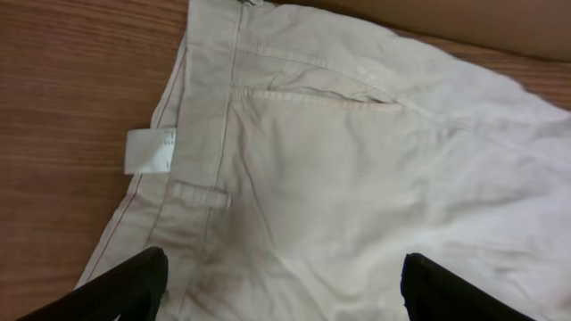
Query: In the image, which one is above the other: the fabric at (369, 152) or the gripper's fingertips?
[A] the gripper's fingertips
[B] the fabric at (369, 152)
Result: [B]
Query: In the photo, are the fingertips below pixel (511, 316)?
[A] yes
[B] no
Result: [B]
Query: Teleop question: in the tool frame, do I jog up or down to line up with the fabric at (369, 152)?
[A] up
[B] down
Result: [B]
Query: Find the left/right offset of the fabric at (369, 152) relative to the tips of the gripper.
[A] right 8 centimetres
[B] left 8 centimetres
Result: [A]
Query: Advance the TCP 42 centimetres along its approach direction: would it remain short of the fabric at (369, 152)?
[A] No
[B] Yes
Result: [A]
